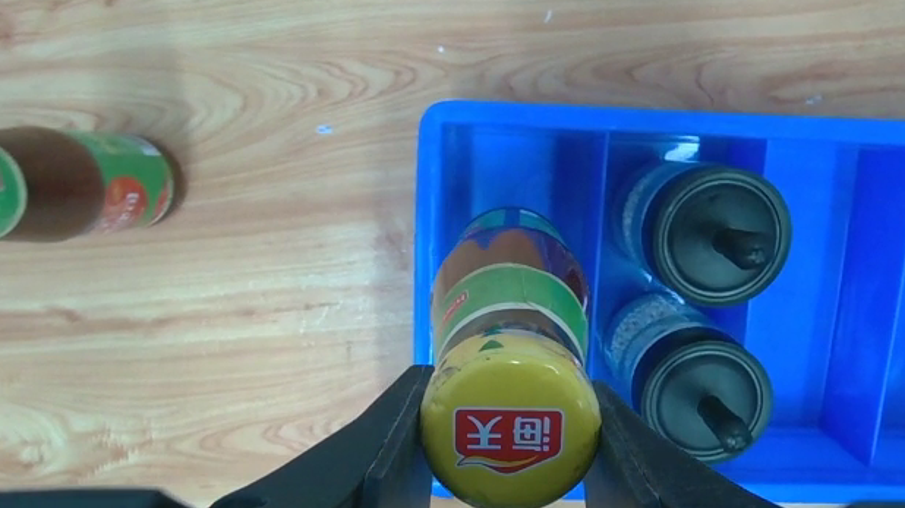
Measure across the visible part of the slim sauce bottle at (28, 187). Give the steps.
Real span ≈ 4.9 cm
Opposite edges: (28, 128), (28, 240)
Span in pixels = 240 - 128 = 112 px
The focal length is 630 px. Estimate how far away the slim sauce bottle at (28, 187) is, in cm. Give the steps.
Distance = focal length * real span / span in pixels = 630 * 4.9 / 112 = 27.6 cm
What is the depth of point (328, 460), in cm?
8.9
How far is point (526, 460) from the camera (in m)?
0.113
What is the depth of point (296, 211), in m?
0.382
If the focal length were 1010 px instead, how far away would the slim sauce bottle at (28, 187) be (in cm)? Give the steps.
Distance = focal length * real span / span in pixels = 1010 * 4.9 / 112 = 44.2 cm
